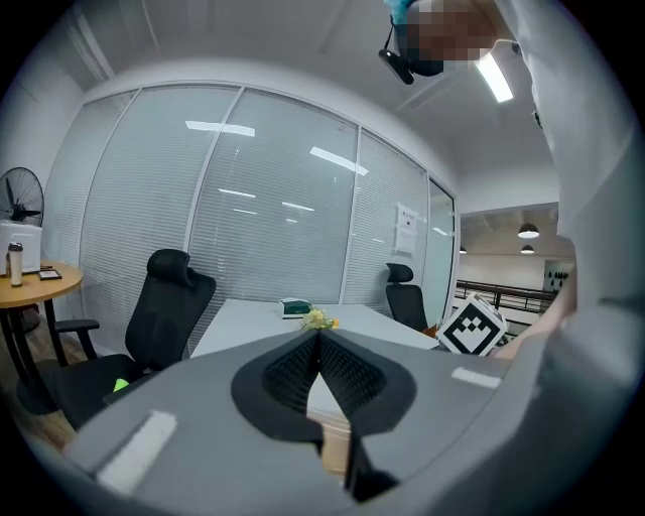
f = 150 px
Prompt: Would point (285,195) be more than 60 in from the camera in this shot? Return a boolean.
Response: false

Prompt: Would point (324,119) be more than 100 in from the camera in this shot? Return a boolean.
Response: false

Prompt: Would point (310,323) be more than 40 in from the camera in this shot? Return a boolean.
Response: false

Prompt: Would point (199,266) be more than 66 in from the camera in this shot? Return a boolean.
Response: false

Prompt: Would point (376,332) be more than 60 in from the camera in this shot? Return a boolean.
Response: false

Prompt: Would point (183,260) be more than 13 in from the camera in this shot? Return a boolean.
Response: true

